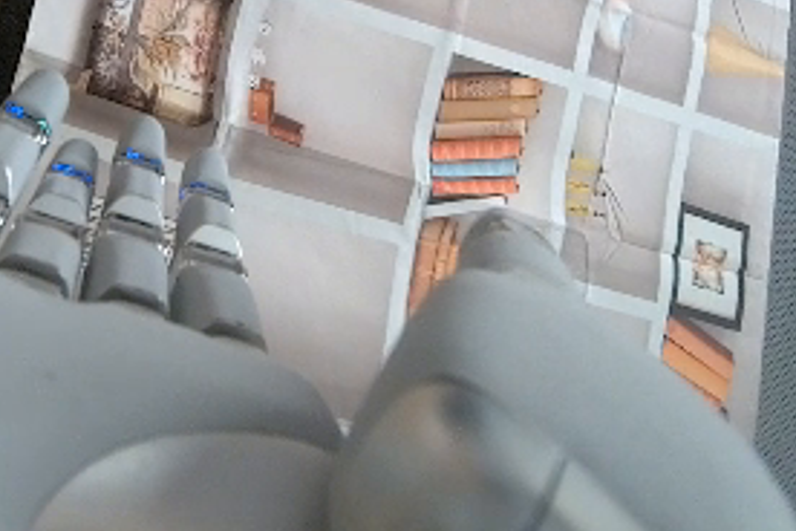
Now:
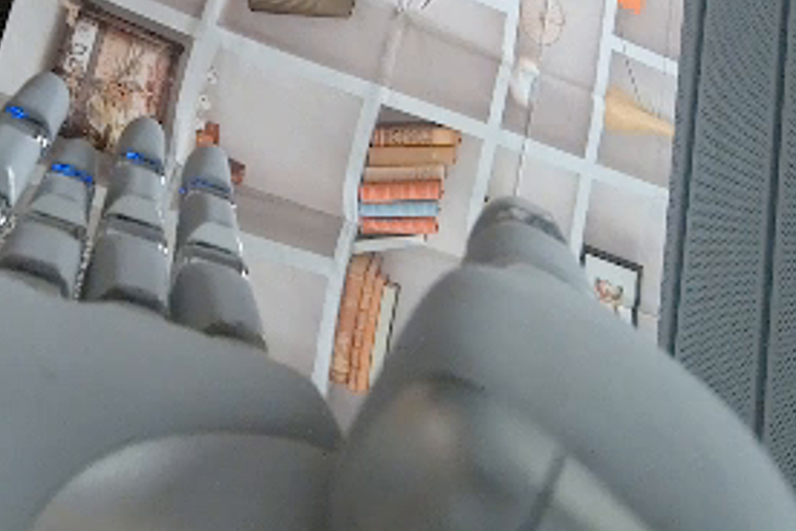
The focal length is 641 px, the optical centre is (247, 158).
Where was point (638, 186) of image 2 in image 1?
[744, 135]
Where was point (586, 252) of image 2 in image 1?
[687, 212]
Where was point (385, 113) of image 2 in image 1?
[457, 63]
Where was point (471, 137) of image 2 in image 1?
[554, 86]
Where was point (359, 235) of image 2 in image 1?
[431, 197]
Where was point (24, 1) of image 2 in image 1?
out of view
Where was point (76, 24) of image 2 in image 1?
out of view
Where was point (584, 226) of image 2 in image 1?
[682, 182]
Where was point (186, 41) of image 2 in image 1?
out of view
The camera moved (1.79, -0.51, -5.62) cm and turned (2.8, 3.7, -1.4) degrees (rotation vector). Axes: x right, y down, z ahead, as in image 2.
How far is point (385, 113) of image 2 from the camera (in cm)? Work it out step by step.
Same point in image 1: (457, 63)
Lens distortion: small
Without the rotation = (457, 63) rotated by (-2.8, -3.7, 1.4) degrees = (413, 101)
Disparity in x = 413 − 385 = 28 px
Pixels from centre = 413 − 247 = 166 px
Depth = (focal length × move right − pixels from centre × move ahead) ÷ disparity = (641 × 1.79 − 166 × (-5.62)) ÷ 28 = (1147.39 − (-932.92)) ÷ 28 = 2080.31 ÷ 28 = 74.3 cm
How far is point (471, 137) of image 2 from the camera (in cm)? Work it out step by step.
Same point in image 1: (554, 86)
Lens distortion: small
Without the rotation = (554, 86) rotated by (-2.8, -3.7, 1.4) degrees = (505, 126)
Disparity in x = 505 − 471 = 34 px
Pixels from centre = 505 − 247 = 258 px
Depth = (focal length × move right − pixels from centre × move ahead) ÷ disparity = (641 × 1.79 − 258 × (-5.62)) ÷ 34 = (1147.39 − (-1449.96)) ÷ 34 = 2597.35 ÷ 34 = 76.4 cm
